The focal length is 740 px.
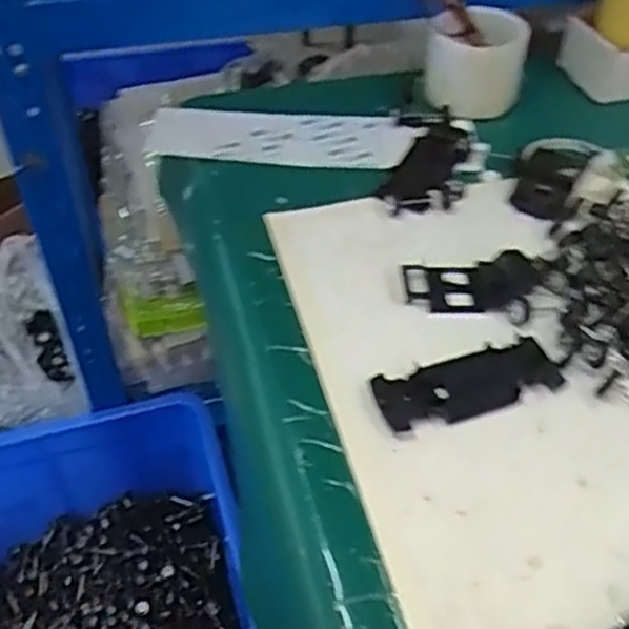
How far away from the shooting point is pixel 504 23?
0.680 m

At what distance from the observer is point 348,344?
1.626ft

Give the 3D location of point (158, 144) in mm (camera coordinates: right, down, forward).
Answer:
(-138, -150, 657)

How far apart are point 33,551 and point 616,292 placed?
0.921 m

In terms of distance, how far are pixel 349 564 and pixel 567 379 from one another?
19.3cm

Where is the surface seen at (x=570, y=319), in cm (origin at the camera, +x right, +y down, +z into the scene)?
(17.7, 0.3, 51.1)

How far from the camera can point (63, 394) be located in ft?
3.746

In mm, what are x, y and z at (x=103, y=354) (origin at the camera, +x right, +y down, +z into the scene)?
(-269, 52, 951)

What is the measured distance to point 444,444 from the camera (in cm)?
45.5

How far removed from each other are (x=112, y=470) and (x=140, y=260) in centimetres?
36.3

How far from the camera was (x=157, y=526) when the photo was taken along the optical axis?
1.107 m

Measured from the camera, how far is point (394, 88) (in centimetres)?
71.5

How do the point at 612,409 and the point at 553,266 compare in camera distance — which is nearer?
the point at 612,409

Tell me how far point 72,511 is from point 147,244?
0.466m

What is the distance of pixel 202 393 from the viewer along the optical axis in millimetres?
1075

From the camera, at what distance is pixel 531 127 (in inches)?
28.90

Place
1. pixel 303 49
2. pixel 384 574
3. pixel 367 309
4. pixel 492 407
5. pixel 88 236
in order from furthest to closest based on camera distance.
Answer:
pixel 88 236
pixel 303 49
pixel 367 309
pixel 492 407
pixel 384 574

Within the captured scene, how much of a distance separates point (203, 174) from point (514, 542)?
1.304ft

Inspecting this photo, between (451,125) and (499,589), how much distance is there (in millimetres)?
432

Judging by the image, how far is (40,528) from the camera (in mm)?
1103

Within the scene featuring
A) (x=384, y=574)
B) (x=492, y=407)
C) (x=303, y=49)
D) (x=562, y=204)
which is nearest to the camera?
(x=384, y=574)

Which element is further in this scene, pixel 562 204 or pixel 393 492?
pixel 562 204

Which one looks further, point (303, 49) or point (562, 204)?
point (303, 49)
